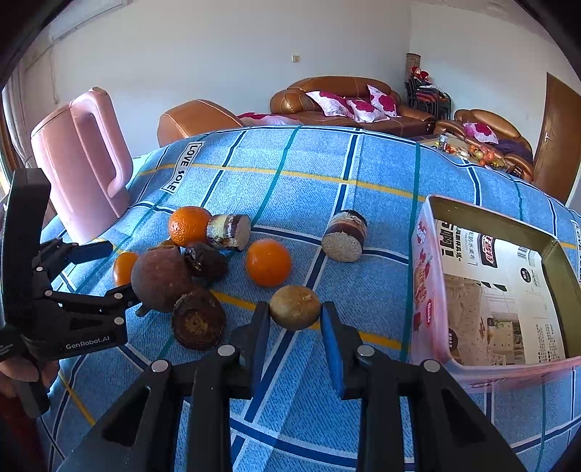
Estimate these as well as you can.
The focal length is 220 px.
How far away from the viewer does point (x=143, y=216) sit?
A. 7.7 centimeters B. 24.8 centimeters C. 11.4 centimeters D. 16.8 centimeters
B
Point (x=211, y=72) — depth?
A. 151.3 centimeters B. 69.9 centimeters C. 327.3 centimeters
A
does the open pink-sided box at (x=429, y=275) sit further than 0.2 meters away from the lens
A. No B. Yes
A
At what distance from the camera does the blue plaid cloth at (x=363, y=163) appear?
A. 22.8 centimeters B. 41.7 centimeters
A
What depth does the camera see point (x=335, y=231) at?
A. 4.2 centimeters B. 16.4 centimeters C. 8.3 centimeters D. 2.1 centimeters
B
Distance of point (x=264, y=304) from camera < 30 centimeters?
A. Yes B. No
A
